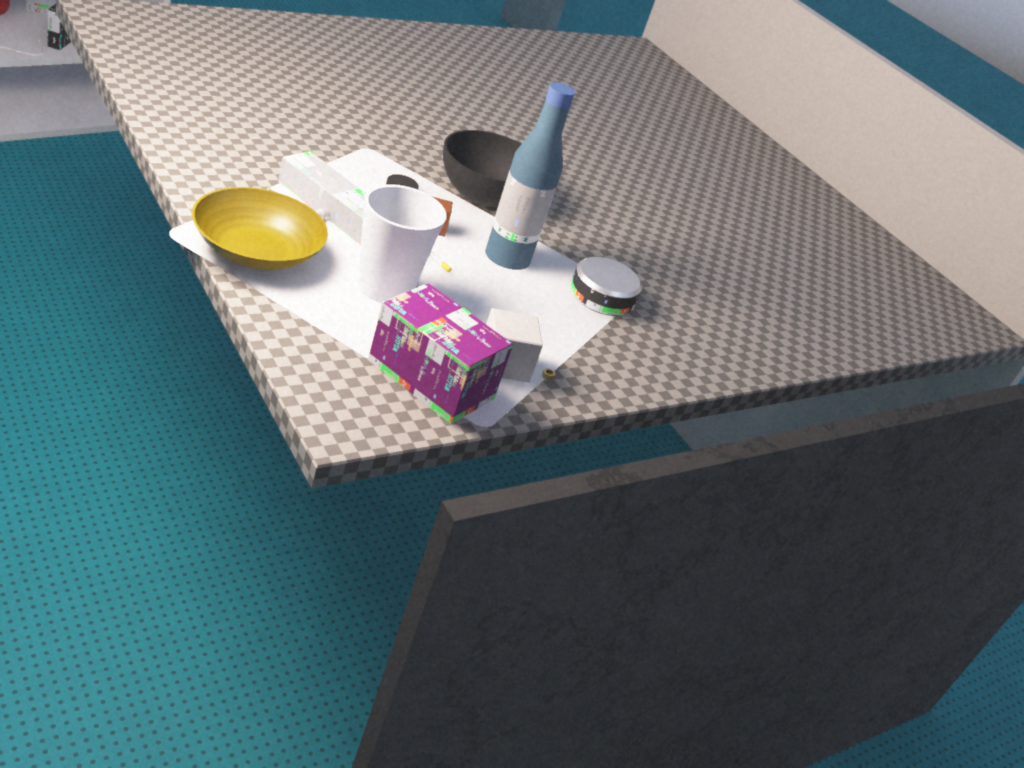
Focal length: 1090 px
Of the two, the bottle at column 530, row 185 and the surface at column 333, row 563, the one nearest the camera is the bottle at column 530, row 185.
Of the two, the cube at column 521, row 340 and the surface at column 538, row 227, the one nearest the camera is the cube at column 521, row 340.
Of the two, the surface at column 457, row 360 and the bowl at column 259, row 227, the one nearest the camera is the surface at column 457, row 360.
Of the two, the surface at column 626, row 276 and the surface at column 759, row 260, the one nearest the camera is the surface at column 626, row 276.
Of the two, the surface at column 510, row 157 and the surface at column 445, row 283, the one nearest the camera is the surface at column 445, row 283.
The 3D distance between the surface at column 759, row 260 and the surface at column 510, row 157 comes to 0.4 m.
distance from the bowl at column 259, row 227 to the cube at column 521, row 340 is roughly 0.4 m
